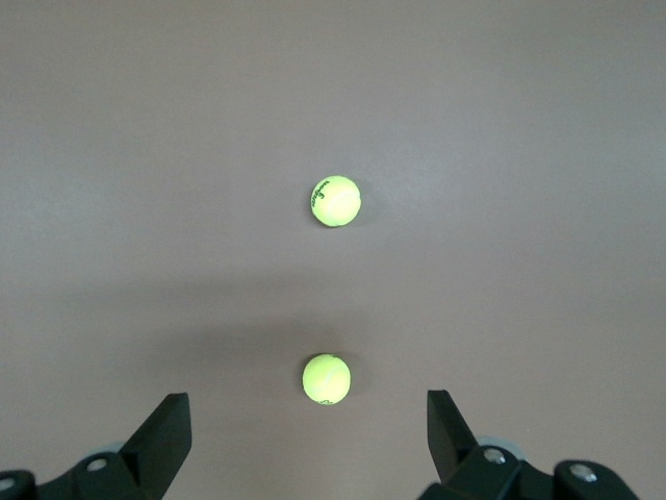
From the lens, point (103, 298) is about 23 inches away.
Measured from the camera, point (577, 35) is 22 inches away.
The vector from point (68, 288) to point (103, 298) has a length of 2 inches.
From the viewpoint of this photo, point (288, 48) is 22 inches away.
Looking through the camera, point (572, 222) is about 23 inches away.
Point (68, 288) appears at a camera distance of 23 inches.
